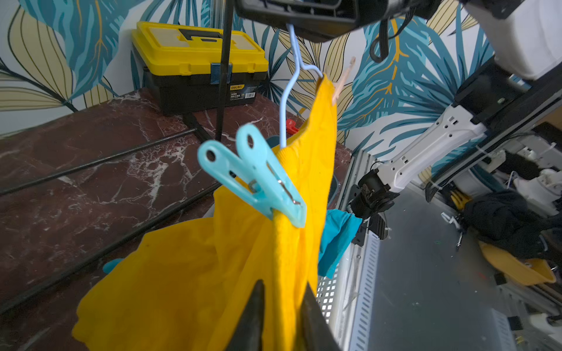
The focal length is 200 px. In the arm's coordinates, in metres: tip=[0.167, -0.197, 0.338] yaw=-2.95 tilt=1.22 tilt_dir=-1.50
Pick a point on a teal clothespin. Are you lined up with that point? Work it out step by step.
Teal clothespin: at (255, 176)
Spot straight below the gripper: (216, 341)
Gap right in the picture ≈ -0.024 m (measured parallel to the ground, though from here the point appears right of the landing spot)
Gap up in the picture ≈ 0.026 m
Picture right, in the arm's axes = (cos(yaw), sin(yaw)) = (cos(-2.95), sin(-2.95)) = (-0.982, -0.190)
Picture up, in the arm's axes = (-sin(yaw), cos(yaw)) = (0.190, -0.982)
Move = gap right · picture right + gap up · picture up = -0.024 · (-0.982, -0.190) + 0.026 · (0.190, -0.982) = (0.029, -0.021) m
Target = tip + move = (0.167, -0.197) + (0.029, -0.021) = (0.196, -0.218) m
Distance to move = √(0.029² + (-0.021)²) = 0.036 m
Lined up (within 0.02 m)? 0.036 ≥ 0.02, so no
